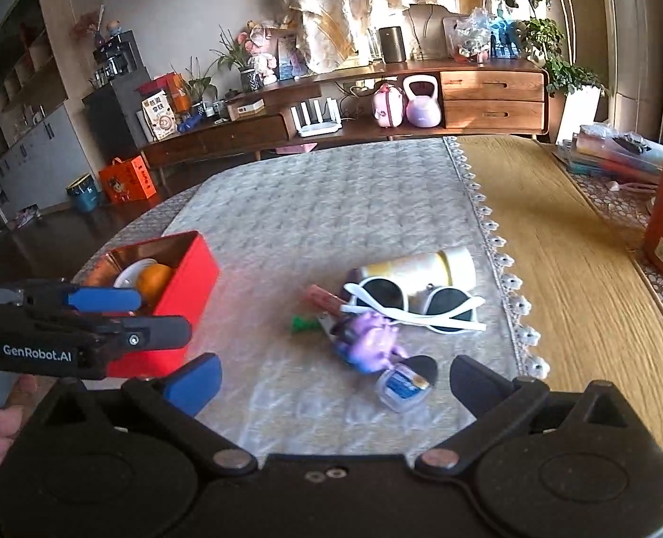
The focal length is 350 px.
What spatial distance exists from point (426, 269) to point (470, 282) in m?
0.043

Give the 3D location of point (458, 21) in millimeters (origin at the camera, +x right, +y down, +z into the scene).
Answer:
(618, -1229, 1343)

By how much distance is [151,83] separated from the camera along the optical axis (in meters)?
1.992

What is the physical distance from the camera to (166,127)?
210.2cm

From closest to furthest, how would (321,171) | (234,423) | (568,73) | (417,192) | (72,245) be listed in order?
(234,423)
(417,192)
(321,171)
(568,73)
(72,245)

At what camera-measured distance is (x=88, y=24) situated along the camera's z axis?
1694 mm

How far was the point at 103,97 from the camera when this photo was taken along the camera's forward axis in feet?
6.219

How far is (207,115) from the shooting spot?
206.5 cm

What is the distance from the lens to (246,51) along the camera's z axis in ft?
5.829

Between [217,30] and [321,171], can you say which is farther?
[217,30]

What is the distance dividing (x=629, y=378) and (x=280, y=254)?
41.3 cm

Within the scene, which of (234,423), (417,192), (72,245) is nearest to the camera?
(234,423)

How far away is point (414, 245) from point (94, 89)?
3015mm

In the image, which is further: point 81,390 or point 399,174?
point 399,174

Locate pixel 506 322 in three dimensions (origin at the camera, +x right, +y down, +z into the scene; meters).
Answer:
(0.158, 0.048, 0.289)

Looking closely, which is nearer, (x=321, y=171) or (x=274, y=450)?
(x=274, y=450)

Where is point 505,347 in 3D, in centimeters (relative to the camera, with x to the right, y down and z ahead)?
(14.8, 6.6, 27.0)

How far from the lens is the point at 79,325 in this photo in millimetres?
132

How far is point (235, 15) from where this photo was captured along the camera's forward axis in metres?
1.696

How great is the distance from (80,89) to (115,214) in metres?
1.194

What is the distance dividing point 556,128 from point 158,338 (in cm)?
181.5

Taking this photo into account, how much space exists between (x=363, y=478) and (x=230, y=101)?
2.092 meters

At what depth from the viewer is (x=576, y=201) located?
1.331 ft
